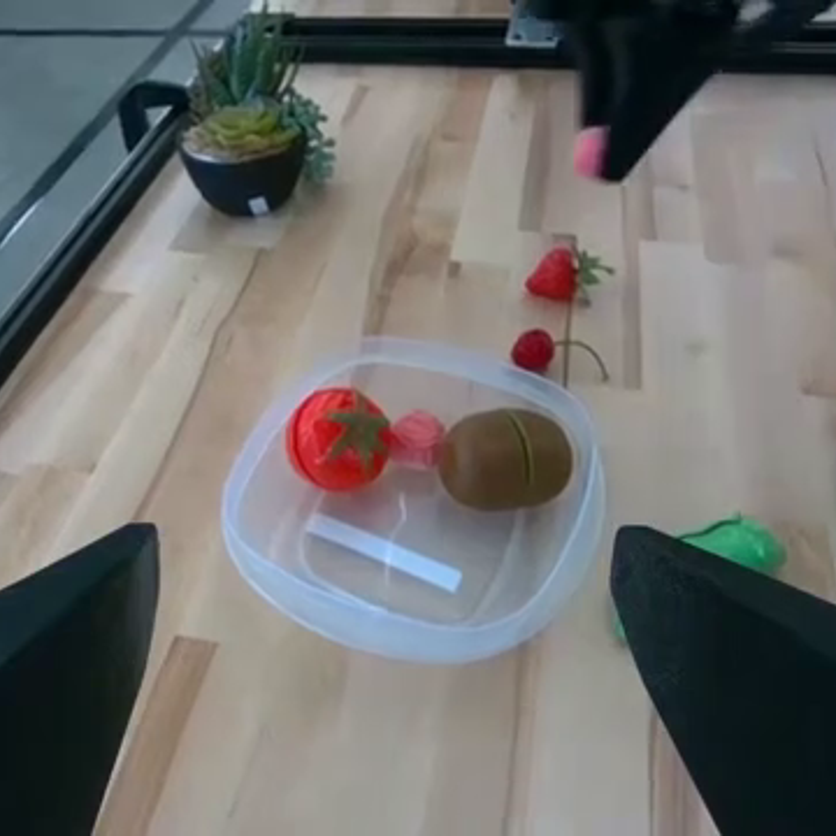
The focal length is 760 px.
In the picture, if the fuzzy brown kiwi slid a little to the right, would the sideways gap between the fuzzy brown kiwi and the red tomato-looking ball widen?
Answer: Yes
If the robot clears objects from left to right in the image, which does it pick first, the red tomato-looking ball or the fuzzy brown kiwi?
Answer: The red tomato-looking ball
